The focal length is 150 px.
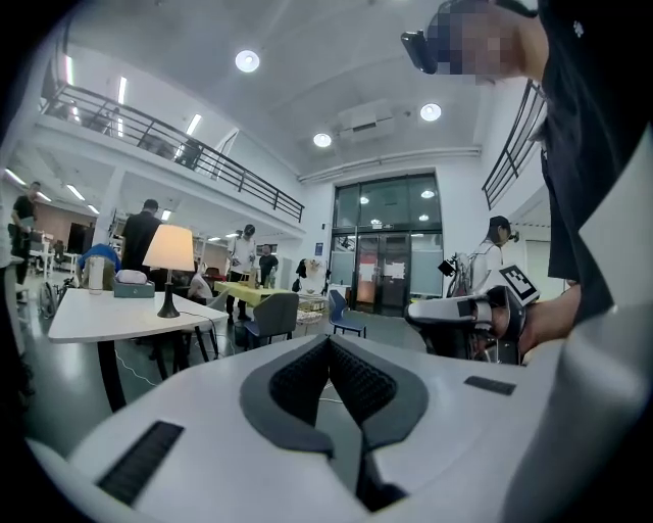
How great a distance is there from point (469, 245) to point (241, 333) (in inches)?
212.47

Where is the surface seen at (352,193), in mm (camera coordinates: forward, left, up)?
(5427, -963, 2464)

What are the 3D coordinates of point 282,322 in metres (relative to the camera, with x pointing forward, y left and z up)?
(1.478, 0.459, -0.647)

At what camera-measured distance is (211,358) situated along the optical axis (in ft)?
4.185

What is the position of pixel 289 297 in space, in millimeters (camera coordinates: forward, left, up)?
(1483, 374, -384)

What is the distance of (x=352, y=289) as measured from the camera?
499.5cm

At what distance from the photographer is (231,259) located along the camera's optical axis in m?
2.629

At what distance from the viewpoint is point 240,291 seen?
1876mm

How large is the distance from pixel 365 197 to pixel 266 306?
16.730 feet

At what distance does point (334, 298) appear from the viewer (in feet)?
6.763

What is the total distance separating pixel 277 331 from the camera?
145.4 centimetres

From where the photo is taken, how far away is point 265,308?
1.353 m

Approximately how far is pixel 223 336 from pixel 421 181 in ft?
21.519

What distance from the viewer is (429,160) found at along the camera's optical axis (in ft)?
12.868

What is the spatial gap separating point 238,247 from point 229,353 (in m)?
1.869

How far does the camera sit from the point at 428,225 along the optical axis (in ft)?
13.858
